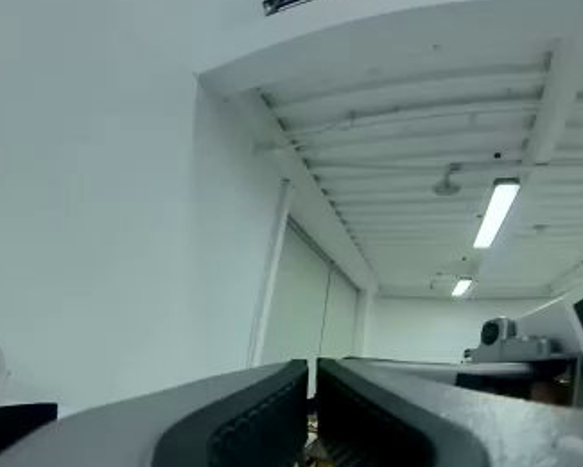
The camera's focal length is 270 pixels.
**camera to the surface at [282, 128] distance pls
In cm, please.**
About 207.8cm

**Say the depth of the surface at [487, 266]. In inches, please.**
About 139.4in

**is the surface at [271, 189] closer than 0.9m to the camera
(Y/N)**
N

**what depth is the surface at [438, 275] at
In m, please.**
About 4.245m

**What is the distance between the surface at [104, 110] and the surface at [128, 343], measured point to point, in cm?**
About 97.2cm

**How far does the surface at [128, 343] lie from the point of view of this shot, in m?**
About 1.031m

